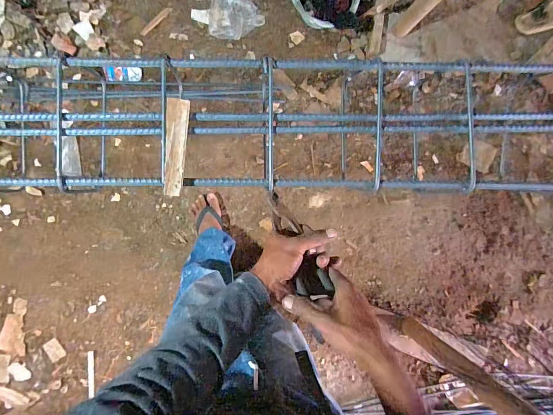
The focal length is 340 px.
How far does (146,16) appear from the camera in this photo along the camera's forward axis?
1226 millimetres

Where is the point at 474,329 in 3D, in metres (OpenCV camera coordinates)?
(0.763, 0.469, 1.331)

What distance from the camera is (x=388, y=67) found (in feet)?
4.18

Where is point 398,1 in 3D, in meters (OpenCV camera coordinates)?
(0.454, -0.768, 1.203)

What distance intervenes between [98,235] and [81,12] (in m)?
0.82

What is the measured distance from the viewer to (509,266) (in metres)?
1.36

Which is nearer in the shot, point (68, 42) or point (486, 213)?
point (68, 42)

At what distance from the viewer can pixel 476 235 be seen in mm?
1333

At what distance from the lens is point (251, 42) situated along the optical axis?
1265 mm

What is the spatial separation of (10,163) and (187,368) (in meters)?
1.26

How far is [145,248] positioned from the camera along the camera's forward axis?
1.25 m

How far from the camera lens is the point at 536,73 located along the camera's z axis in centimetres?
131.9

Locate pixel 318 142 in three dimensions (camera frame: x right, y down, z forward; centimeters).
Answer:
(16.4, -25.3, 128.3)

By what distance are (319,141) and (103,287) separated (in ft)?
3.17

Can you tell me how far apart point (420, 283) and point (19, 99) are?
1.63 m

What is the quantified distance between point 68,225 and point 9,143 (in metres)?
0.36

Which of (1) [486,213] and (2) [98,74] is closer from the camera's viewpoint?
(2) [98,74]

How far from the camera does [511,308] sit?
1360 millimetres

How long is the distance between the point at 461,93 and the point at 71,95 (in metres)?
1.49

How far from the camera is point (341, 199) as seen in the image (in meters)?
1.29
